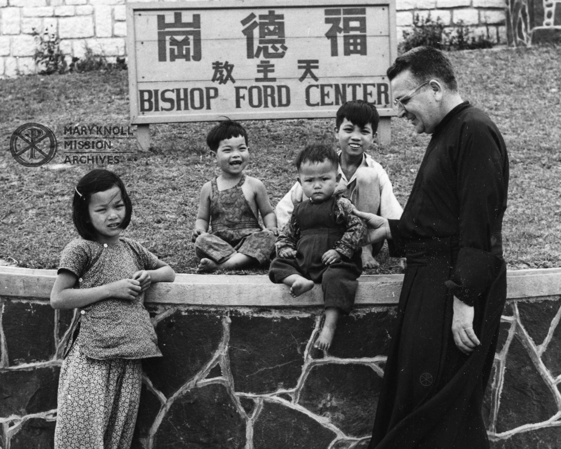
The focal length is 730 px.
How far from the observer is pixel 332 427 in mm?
3641

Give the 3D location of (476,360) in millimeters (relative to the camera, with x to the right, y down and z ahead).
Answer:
(787, 544, 2914)

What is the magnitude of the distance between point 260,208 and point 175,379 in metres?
1.27

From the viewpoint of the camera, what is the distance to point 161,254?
4.59 m

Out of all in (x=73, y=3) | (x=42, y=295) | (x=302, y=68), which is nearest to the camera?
(x=42, y=295)

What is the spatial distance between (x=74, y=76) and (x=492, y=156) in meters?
7.95

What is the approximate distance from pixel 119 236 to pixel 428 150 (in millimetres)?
1620

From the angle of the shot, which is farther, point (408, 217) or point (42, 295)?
point (42, 295)

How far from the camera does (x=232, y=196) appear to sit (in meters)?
4.43

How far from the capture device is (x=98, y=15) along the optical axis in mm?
10266

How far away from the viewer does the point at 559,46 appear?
985 centimetres

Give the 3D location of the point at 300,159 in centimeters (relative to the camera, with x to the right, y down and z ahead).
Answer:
(10, -33, 369)

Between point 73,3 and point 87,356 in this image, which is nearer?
point 87,356

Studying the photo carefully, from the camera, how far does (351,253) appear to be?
11.5ft

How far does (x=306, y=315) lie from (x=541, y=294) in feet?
3.86

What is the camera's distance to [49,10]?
10242 mm

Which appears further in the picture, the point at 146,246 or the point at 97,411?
the point at 146,246

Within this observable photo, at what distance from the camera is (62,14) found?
10266 mm

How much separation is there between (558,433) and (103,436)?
2259 mm

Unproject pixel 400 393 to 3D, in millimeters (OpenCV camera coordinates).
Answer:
(500, 704, 3033)

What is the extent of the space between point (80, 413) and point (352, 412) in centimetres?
132

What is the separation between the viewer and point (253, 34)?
6.52 m

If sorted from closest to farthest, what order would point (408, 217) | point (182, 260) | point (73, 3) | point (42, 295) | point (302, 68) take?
point (408, 217), point (42, 295), point (182, 260), point (302, 68), point (73, 3)
